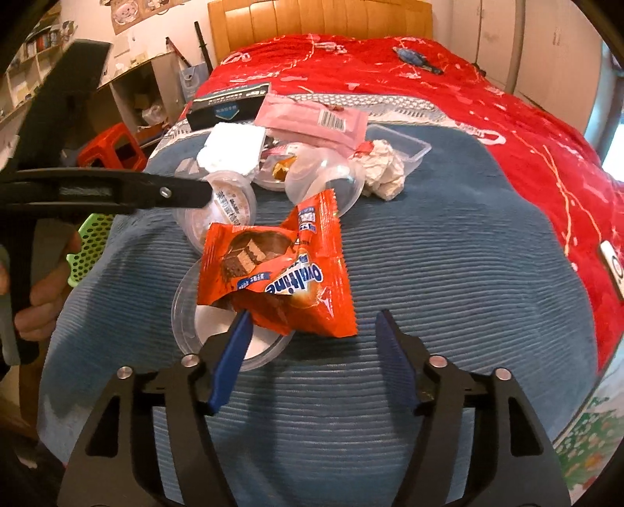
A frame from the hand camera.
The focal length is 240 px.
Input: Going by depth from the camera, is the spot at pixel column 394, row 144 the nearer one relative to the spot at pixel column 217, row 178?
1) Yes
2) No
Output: 2
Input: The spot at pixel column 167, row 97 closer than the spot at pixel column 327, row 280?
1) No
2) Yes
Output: 1
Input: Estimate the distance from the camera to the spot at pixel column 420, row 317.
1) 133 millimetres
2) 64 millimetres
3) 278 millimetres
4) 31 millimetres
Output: 1
